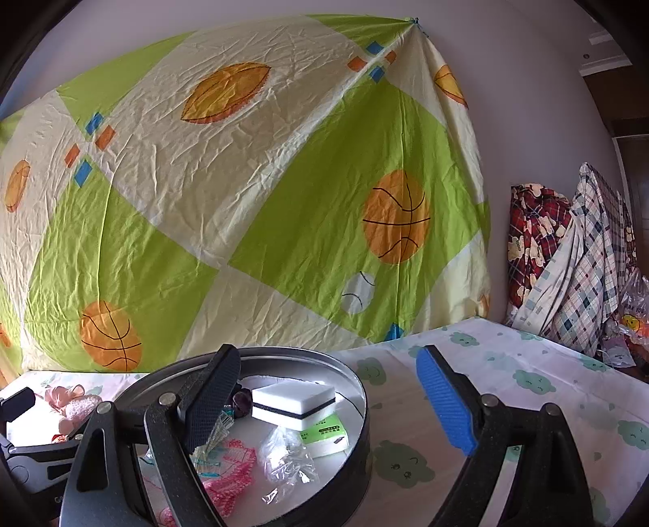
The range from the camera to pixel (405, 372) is 32.8 centimetres.
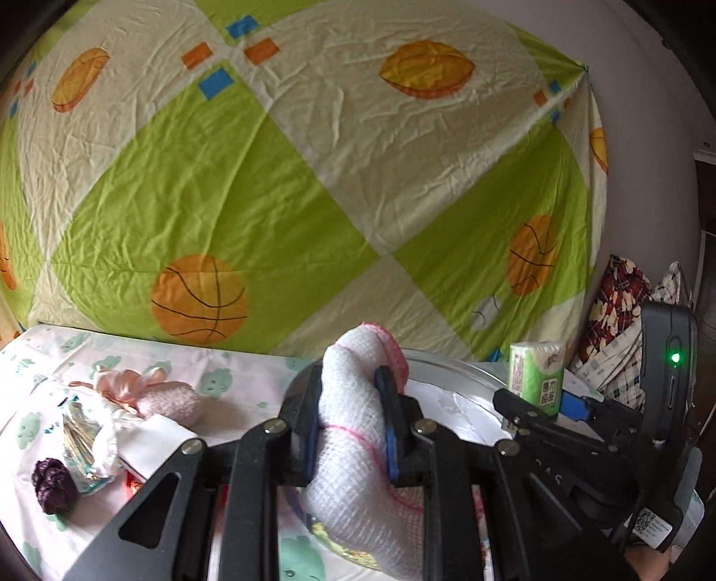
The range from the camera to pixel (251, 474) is 5.6 centimetres.
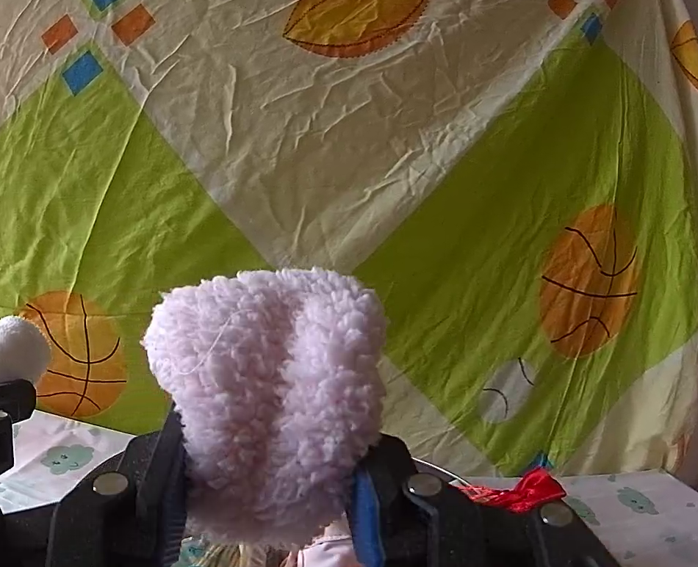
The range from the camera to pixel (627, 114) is 43.4 centimetres.
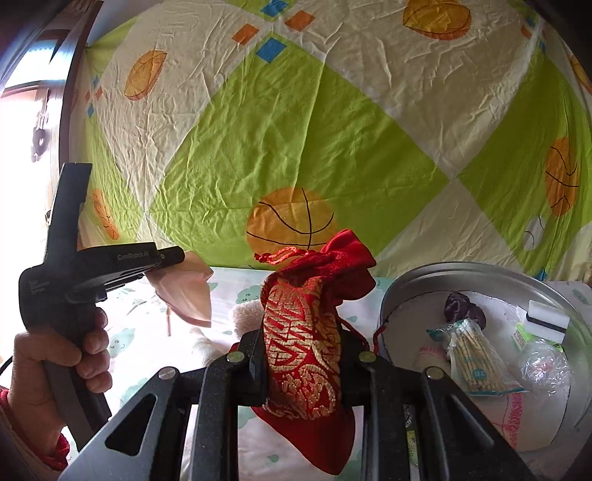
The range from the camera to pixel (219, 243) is 39.5 centimetres.
